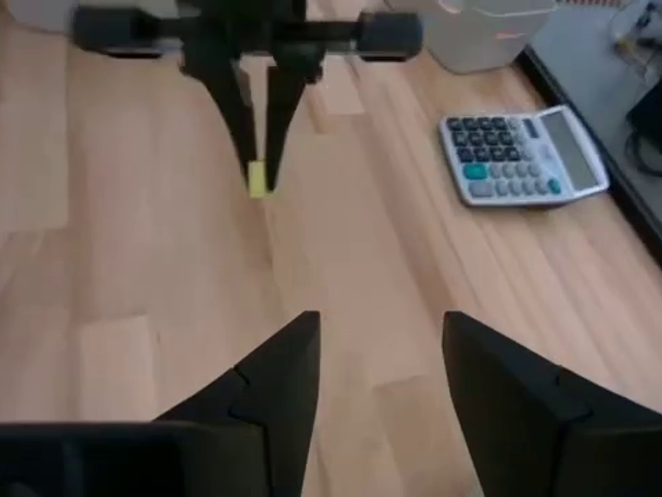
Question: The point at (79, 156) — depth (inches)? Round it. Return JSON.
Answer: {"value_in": 14}

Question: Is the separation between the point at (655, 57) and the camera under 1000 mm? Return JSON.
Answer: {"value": false}

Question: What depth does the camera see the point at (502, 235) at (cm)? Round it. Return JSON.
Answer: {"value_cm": 42}

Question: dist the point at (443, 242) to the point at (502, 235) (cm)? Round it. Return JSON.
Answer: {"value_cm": 7}

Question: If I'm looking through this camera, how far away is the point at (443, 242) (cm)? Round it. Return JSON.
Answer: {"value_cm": 40}

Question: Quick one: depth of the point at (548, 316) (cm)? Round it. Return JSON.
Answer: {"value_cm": 38}

